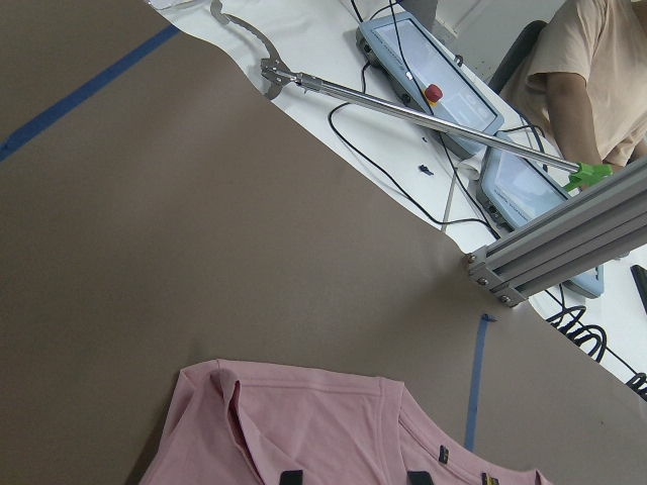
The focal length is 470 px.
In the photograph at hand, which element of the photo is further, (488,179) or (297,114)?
(488,179)

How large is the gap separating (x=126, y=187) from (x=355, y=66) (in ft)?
1.837

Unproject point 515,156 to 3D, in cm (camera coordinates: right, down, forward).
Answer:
(36.2, -16.9, 89.2)

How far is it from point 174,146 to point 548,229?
328 millimetres

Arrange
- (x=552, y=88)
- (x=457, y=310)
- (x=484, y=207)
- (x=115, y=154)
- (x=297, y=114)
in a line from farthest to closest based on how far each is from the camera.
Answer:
(x=552, y=88), (x=484, y=207), (x=297, y=114), (x=457, y=310), (x=115, y=154)

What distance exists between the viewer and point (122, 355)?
268mm

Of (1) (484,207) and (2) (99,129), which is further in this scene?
(1) (484,207)

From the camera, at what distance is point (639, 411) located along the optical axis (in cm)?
55.4

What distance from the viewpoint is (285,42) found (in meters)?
0.701

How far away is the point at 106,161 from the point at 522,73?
4.141 feet

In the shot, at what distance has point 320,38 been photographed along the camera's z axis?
764mm

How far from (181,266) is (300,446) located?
14.0 centimetres

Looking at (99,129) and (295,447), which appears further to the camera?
(99,129)

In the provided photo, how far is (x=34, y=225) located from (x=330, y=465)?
0.234 metres

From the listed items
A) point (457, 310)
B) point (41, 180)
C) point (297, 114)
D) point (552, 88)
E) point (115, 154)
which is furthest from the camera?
point (552, 88)

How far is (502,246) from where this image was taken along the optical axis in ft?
1.536

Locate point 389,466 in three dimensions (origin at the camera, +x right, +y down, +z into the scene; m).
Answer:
(0.046, 0.155, 0.330)

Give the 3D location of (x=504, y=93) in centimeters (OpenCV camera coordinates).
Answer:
(50.8, -42.7, 131.9)

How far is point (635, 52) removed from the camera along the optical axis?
1.163 m

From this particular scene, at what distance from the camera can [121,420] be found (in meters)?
0.252

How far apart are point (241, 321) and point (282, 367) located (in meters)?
0.042

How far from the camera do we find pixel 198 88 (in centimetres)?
40.2

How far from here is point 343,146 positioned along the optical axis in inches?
26.15
